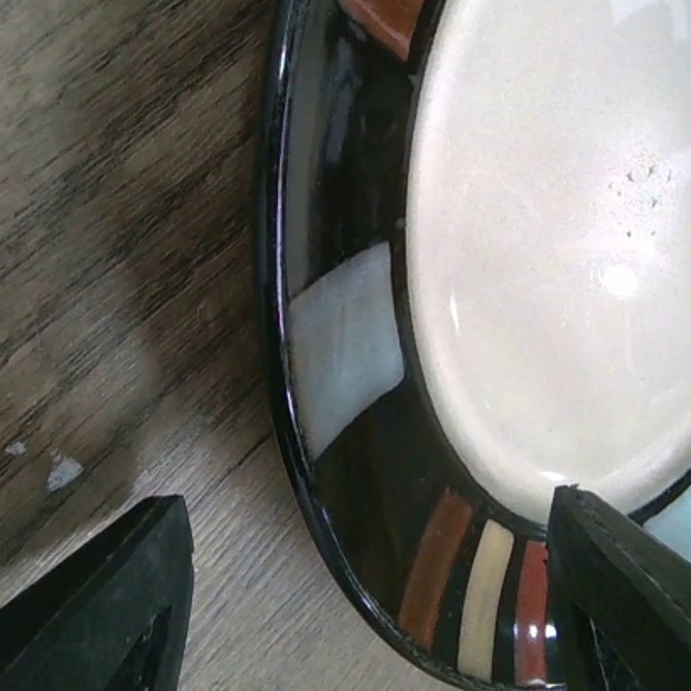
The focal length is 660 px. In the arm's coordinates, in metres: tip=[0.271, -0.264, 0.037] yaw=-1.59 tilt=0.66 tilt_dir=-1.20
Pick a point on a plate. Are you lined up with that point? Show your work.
Plate: at (578, 164)
Where the gripper would land if lowered vertically: (360, 525)
Gap right in the picture ≈ 0.067 m
Gap up in the picture ≈ 0.051 m
Picture right, in the arm's axes = (cos(yaw), sin(yaw)) = (cos(-1.59), sin(-1.59)) = (-0.019, -1.000)
Picture up, in the arm's axes = (-sin(yaw), cos(yaw)) = (1.000, -0.019)
Move = gap right × picture right + gap up × picture up = 0.067 × (-0.019, -1.000) + 0.051 × (1.000, -0.019) = (0.050, -0.068) m
New position = tip + move = (0.271, -0.264) + (0.050, -0.068) = (0.321, -0.332) m
Distance to move = √(0.050² + (-0.068)²) = 0.084 m
Lined up (within 0.02 m)? 0.084 ≥ 0.02, so no
